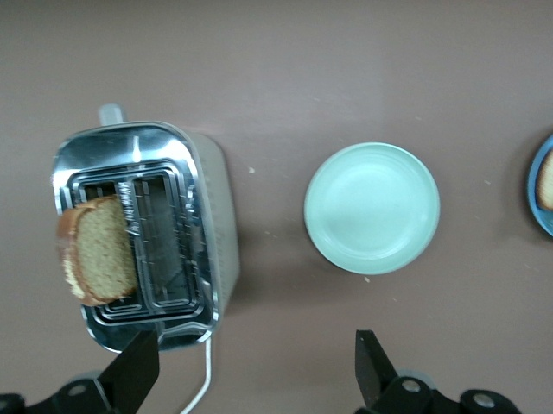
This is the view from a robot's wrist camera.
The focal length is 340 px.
Q: From the gripper's perspective, how far above or below its aim is the pale green plate @ (371, 208)?
A: Up 3.5 centimeters.
Q: Estimate the left/right move needed to align the gripper with the toaster @ (212, 216).
A: Left 6.2 centimeters.
Q: Approach-axis distance from fingertips to the toaster @ (212, 216), please.
A: ~20.2 centimeters.
Q: The pale green plate @ (371, 208): still ahead of the fingertips after they advance 80 centimeters in the direction they face? (Y/N)
A: N.
Q: What left-right shift would put the TCP in line with the pale green plate @ (371, 208)?
A: Right 15.3 centimeters.
